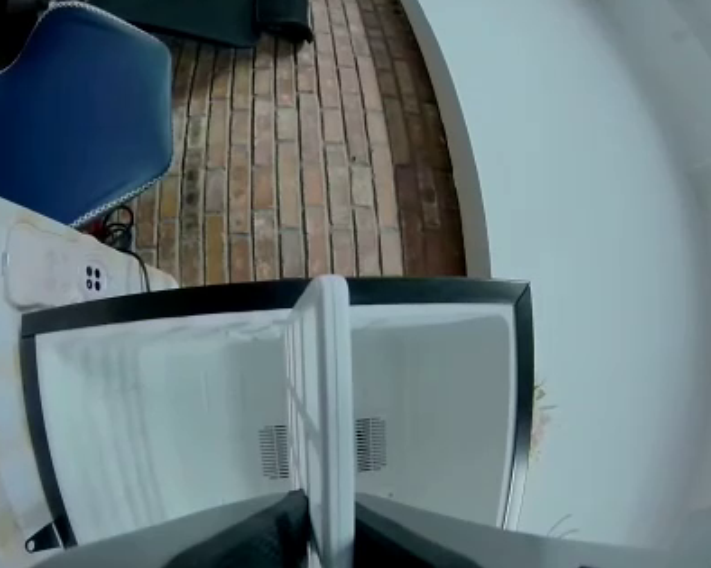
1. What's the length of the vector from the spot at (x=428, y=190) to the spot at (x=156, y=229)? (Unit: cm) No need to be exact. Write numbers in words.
Seventy-two centimetres.
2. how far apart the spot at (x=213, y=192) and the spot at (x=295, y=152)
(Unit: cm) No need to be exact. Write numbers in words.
Twenty-three centimetres.
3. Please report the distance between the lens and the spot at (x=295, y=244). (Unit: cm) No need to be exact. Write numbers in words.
Sixty-six centimetres.
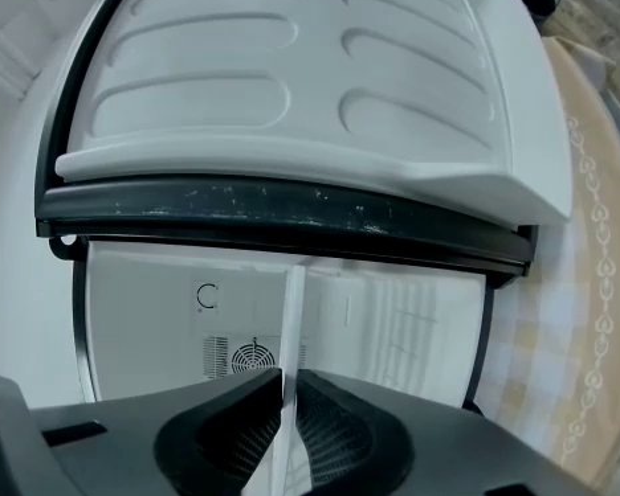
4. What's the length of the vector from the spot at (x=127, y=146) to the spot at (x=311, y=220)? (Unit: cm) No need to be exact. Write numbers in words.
Eleven centimetres.
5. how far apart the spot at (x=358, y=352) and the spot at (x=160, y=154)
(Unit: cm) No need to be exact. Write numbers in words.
Forty-five centimetres.
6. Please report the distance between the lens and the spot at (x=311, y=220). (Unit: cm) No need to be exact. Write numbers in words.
Eleven centimetres.
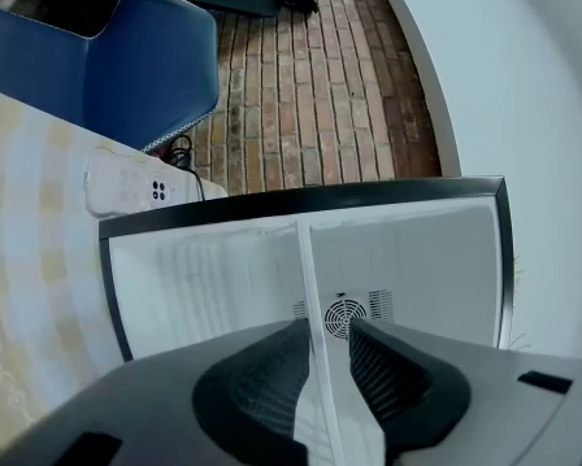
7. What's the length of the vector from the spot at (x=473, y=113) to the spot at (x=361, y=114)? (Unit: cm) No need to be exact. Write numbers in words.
Thirty-seven centimetres.
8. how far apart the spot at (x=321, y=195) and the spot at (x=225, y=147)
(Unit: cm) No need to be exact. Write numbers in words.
Fifty-nine centimetres.
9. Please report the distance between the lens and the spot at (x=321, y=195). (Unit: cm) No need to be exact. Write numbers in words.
Sixteen centimetres.
